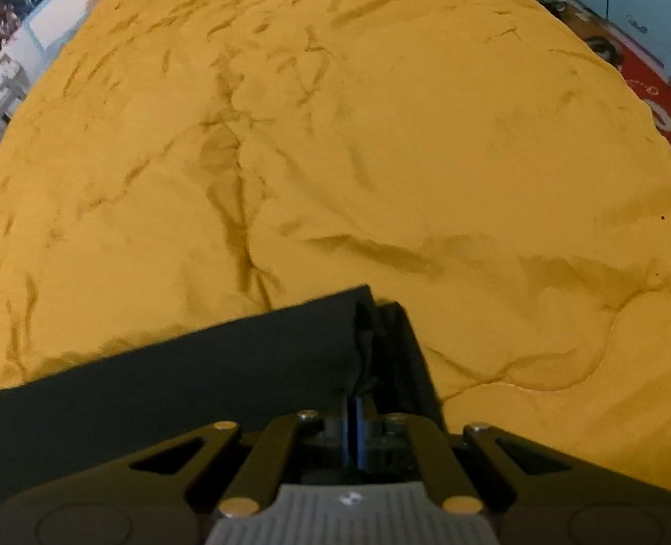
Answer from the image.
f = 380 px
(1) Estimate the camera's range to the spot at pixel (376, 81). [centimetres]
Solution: roughly 32.5 centimetres
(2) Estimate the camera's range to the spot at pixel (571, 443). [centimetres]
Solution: roughly 13.3 centimetres
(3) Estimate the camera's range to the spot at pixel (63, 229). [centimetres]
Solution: roughly 41.4 centimetres
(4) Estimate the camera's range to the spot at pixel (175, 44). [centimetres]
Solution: roughly 63.2 centimetres
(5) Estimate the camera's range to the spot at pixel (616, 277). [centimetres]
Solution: roughly 15.9 centimetres
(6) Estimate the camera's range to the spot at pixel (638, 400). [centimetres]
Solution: roughly 12.8 centimetres
